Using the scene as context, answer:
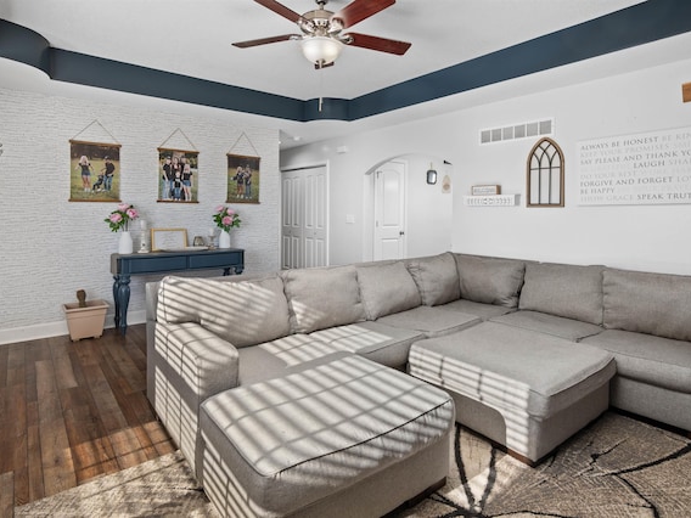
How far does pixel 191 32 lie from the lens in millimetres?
3264

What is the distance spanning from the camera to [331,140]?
638cm

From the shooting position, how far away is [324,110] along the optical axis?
16.9 ft

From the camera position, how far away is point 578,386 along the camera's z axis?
2.19 metres

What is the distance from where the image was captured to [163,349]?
2.33 meters

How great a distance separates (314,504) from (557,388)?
1.31 meters

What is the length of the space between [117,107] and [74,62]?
855 millimetres

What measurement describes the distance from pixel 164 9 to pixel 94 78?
4.64 feet

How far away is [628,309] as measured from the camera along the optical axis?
298 centimetres

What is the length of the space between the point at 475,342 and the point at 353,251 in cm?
368

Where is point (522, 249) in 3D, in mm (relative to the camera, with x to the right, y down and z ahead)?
(1714, -88, 4145)

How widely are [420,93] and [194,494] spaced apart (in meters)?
3.92

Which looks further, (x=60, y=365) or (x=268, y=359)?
(x=60, y=365)

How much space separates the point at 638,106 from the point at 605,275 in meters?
1.35

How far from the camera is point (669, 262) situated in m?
3.21

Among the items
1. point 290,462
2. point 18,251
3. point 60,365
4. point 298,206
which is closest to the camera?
point 290,462

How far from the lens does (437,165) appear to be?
267 inches

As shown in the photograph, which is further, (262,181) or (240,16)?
(262,181)

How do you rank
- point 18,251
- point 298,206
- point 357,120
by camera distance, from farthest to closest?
point 298,206 → point 357,120 → point 18,251

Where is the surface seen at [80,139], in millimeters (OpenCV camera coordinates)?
(-2715, -1229, 4391)

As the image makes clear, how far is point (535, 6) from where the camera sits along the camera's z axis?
2836 millimetres

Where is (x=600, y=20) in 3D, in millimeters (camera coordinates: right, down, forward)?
(1768, -1658, 2969)

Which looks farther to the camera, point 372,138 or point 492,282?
point 372,138
